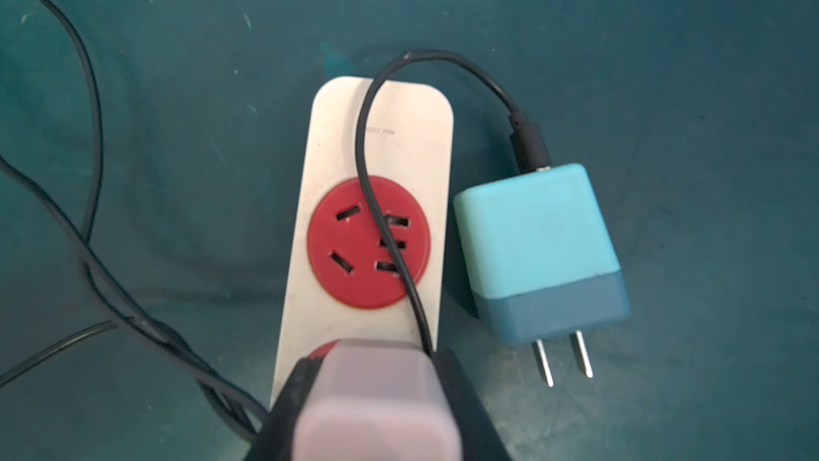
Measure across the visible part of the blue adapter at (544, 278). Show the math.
Physical size ≈ 4.4 cm
Endpoints: (474, 296), (618, 260)
Apparent size = sqrt((618 - 474)^2 + (296 - 260)^2) = 148 px
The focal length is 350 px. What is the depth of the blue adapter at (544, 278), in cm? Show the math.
Depth = focal length * physical size / apparent size = 350 * 4.4 / 148 = 10.4 cm
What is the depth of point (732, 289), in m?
0.129
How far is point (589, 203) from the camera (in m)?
0.110
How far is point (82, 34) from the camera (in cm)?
15.5
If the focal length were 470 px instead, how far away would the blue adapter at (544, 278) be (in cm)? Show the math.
Depth = focal length * physical size / apparent size = 470 * 4.4 / 148 = 14.0 cm
